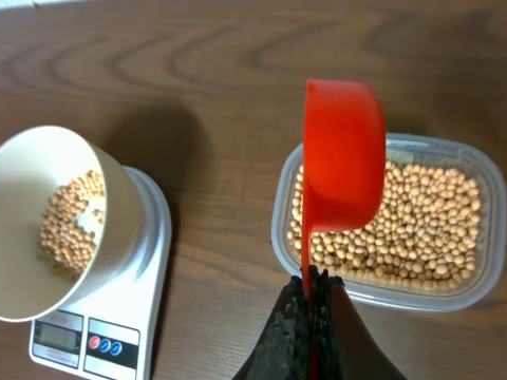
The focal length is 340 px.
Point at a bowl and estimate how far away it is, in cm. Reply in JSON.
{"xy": [47, 156], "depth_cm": 33.1}
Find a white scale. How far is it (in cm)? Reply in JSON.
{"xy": [91, 338], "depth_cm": 35.0}
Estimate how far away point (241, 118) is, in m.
0.375
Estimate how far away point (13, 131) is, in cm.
46.9
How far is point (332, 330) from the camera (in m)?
0.068
